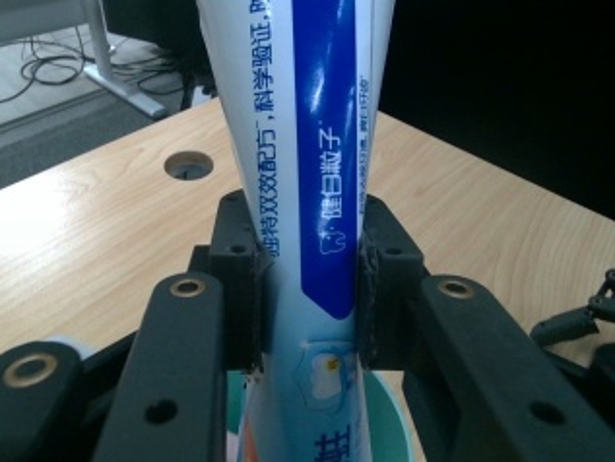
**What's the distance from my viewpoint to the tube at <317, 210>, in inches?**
Around 3.2 inches.

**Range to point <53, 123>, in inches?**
Maybe 54.3 inches.

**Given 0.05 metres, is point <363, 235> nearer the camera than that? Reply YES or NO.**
NO.

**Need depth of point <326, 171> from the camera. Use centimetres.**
Looks like 8.1 centimetres.

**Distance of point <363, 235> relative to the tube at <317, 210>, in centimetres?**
1.3 centimetres

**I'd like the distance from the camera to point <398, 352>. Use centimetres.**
About 8.5 centimetres.

